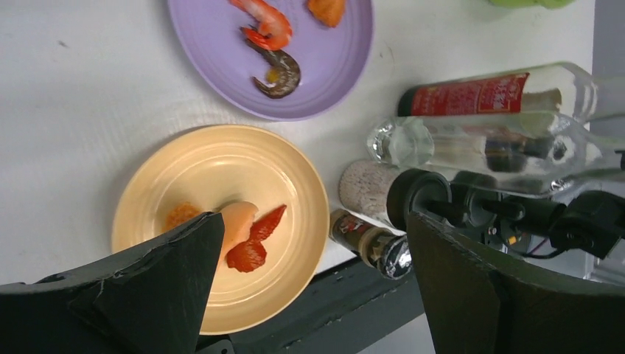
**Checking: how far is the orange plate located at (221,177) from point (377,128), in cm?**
roughly 19.2 centimetres

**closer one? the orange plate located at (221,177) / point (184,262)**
point (184,262)

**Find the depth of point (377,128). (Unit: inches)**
roughly 15.2 inches

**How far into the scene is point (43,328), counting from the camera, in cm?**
roughly 5.4 centimetres

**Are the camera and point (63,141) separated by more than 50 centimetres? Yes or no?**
no

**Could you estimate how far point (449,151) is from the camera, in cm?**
roughly 30.6 centimetres

